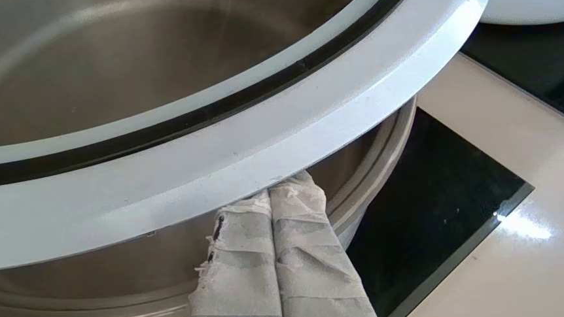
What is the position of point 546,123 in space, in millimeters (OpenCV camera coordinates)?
(227, -29, 400)

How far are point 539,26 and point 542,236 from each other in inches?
8.91

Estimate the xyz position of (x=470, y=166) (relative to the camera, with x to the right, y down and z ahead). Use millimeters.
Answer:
(150, 8, 364)

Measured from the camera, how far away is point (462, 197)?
34.6cm

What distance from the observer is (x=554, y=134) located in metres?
0.395

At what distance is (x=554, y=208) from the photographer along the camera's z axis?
352 mm

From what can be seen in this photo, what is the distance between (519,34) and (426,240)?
0.817 ft

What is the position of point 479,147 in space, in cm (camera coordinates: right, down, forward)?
(16.5, -0.8, 38.0)

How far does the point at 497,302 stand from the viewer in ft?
1.009

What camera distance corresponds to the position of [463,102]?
40.6 cm

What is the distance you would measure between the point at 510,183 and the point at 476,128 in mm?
58

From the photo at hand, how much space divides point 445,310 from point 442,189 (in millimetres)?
95

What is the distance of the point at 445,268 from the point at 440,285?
0.013m

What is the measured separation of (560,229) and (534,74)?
15.0 centimetres

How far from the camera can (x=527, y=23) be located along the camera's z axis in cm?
43.7

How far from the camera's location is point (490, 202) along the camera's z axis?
0.346m

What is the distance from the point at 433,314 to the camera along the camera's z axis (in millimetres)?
297

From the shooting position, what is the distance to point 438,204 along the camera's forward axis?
1.118 ft
